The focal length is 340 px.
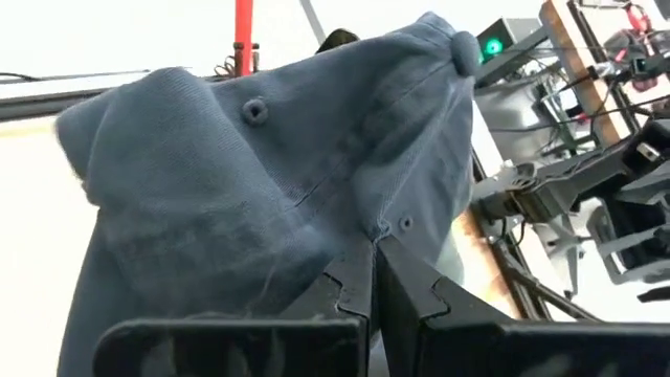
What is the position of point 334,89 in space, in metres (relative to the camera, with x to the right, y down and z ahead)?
(-0.001, -0.034, 0.113)

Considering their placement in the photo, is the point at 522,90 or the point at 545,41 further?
the point at 522,90

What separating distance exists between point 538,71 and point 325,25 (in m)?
1.425

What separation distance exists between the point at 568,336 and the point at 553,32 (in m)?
1.695

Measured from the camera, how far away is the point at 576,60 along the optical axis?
4.368 ft

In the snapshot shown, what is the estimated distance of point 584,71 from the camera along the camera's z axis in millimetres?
1323

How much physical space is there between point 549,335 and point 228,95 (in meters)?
0.109

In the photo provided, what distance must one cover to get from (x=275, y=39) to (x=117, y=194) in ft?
5.535

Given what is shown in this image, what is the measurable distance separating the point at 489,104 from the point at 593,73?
88.8 centimetres

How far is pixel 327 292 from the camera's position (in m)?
0.066

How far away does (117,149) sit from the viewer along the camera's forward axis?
0.105 meters

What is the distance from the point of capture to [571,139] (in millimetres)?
2244

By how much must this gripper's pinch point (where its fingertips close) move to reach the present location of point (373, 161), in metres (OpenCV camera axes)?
(0.002, -0.029, 0.003)

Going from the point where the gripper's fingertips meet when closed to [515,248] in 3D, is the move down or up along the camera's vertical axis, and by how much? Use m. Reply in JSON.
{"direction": "down", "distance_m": 0.108}

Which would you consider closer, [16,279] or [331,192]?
[331,192]

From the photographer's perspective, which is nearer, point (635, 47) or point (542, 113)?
point (635, 47)

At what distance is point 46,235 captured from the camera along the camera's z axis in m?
0.368

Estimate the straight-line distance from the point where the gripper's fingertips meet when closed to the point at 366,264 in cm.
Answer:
3.0

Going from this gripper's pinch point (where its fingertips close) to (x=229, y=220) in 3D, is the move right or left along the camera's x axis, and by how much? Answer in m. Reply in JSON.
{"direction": "left", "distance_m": 0.042}

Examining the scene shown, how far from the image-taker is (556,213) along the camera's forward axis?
2.002ft

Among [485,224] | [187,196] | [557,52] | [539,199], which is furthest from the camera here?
[557,52]

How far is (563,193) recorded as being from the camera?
1.944 ft

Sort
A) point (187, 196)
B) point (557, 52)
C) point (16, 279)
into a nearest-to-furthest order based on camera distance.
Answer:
point (187, 196), point (16, 279), point (557, 52)

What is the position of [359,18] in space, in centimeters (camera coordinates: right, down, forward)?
(13.2, -101.4, 197.8)

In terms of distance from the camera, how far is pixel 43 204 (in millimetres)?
374

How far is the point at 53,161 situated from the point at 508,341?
50.1 centimetres

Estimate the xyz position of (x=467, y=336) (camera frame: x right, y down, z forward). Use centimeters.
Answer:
(1.7, 1.9, 4.3)
